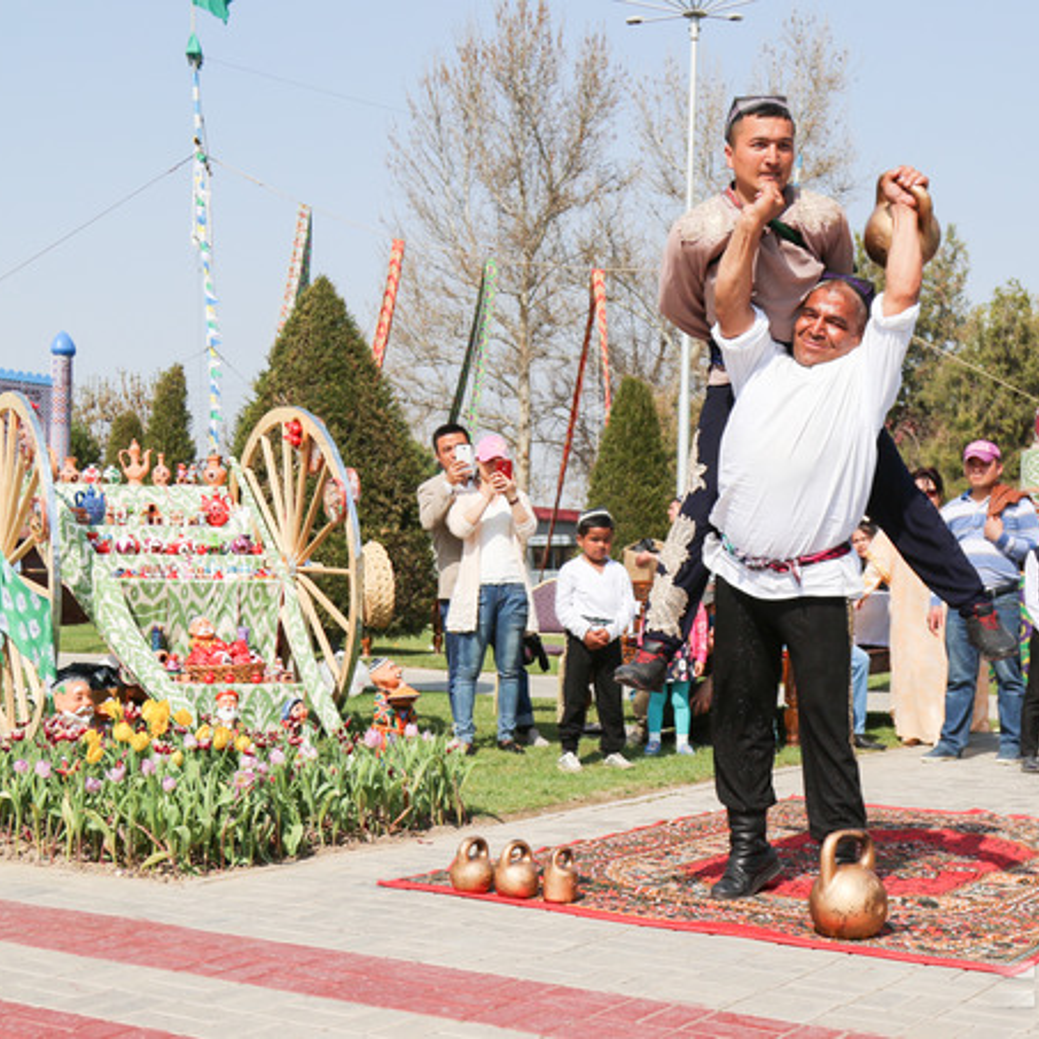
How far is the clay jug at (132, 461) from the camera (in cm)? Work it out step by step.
Opposite edges: (132, 438), (132, 485)
Actual size ≈ 32.7 cm
Size in the image = 485 - 438 = 47 px
Focal length ≈ 1530 px
Depth = focal length · actual size / size in the image = 1530 · 32.7 / 47 = 1064.5 cm
